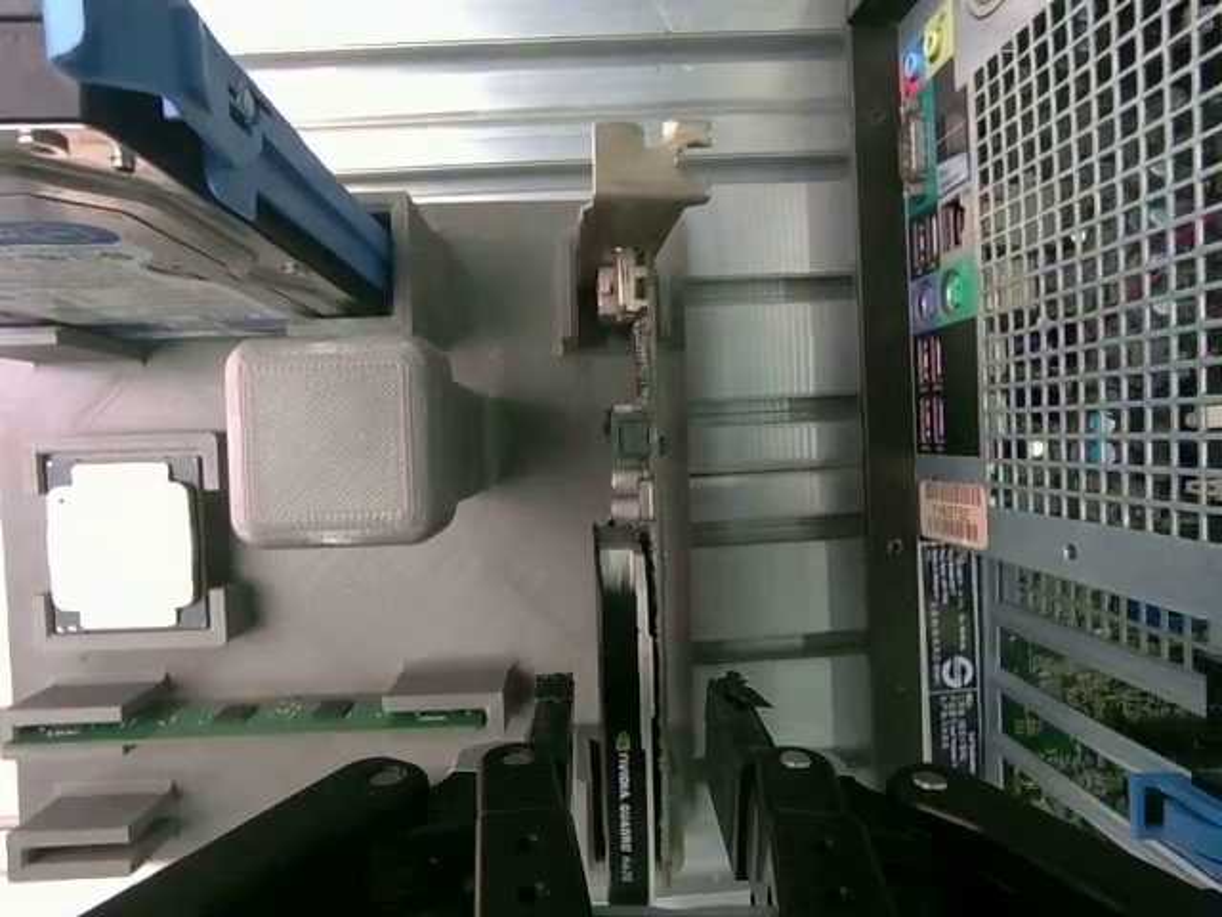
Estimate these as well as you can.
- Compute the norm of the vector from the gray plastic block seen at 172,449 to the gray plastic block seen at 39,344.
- 4.3 cm
